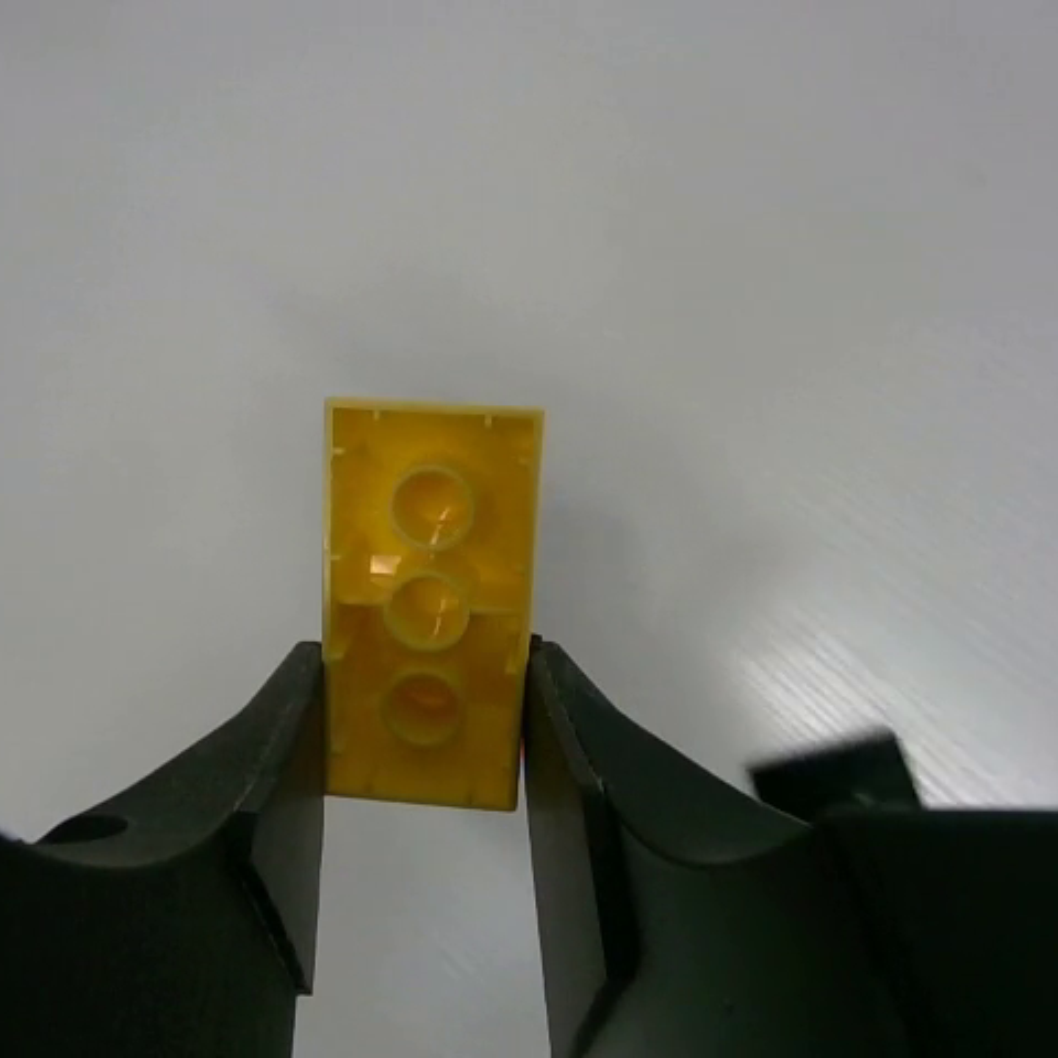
- Before I do anything, I need to know how wide the yellow lego @ (x=430, y=483) is. Give it in cm. Leave out the unit.
= 3.1
- Figure out the length of the yellow lego @ (x=430, y=483). Give it in cm. Leave out the unit.
= 6.2
- Work out how far the yellow lego @ (x=430, y=483) is from the camera's viewpoint. Give it in cm. Leave out the unit.
= 12.7
